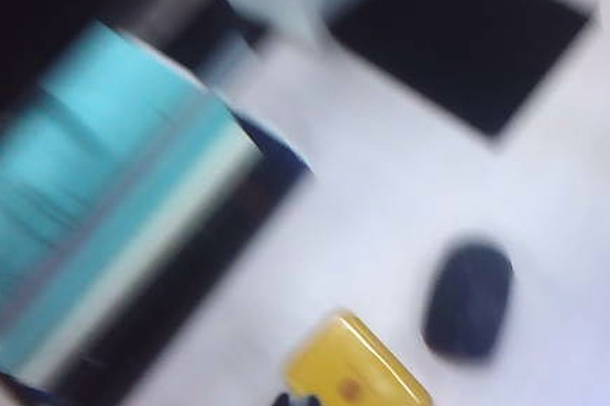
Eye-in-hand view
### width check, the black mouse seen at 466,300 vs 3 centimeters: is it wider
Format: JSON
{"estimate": true}

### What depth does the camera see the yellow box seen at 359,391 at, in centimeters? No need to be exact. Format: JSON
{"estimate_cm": 37}

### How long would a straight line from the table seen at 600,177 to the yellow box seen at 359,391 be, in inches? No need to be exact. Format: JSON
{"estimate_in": 12}

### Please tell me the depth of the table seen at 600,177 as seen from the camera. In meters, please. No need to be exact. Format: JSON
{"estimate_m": 0.55}

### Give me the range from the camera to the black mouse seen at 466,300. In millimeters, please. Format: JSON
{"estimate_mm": 501}

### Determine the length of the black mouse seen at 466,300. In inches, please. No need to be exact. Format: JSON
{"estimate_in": 4}

